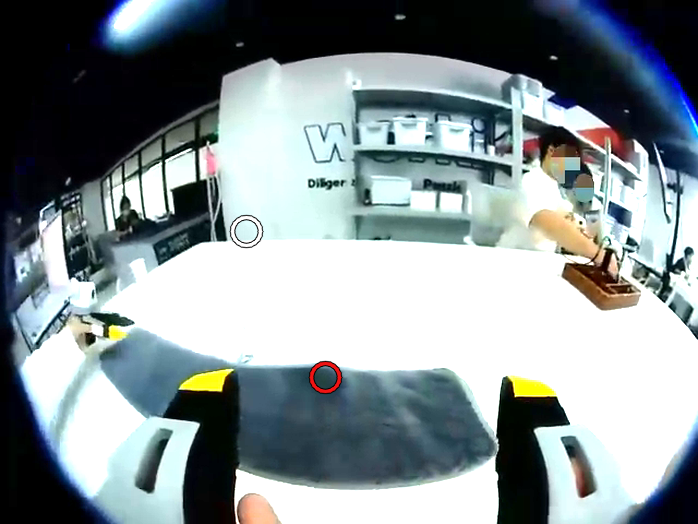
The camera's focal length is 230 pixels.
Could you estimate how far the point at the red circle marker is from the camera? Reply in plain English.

It's 0.297 m away.

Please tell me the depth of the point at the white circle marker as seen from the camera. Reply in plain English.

It's roughly 2.589 m from the lens.

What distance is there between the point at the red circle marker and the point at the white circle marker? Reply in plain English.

Looks like 2.748 m.

